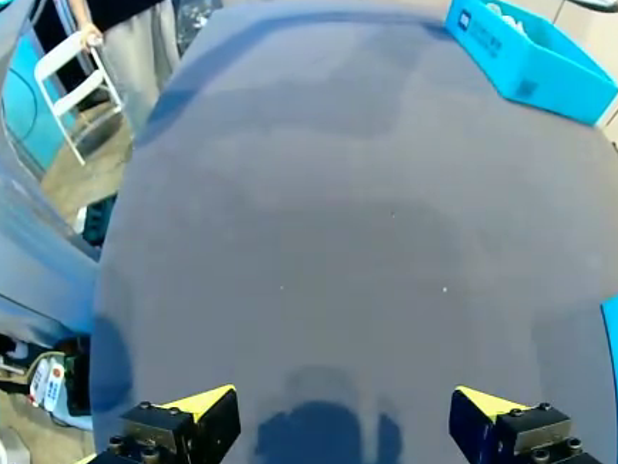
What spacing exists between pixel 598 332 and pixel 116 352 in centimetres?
58.4

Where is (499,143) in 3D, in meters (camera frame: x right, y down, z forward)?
(0.283, -0.151, 0.382)

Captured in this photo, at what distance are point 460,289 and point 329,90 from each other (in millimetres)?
354

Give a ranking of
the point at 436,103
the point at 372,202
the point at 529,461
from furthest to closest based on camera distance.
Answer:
the point at 436,103 > the point at 372,202 > the point at 529,461

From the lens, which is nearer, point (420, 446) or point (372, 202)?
point (420, 446)

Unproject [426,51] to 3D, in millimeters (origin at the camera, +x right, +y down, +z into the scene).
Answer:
(232, -402, 528)

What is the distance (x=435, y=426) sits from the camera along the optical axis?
20.9 centimetres

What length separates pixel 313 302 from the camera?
10.88 inches

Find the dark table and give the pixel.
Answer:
[326,218]

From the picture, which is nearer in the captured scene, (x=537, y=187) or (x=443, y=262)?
(x=443, y=262)

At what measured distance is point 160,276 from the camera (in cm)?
30.0

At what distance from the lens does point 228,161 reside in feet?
1.226

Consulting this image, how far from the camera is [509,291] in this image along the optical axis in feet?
0.880

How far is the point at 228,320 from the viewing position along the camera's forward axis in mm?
272

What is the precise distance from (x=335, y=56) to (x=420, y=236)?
40.8 cm

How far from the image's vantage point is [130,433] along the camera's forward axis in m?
0.059

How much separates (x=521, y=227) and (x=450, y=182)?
0.108 m

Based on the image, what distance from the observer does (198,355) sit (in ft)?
0.842
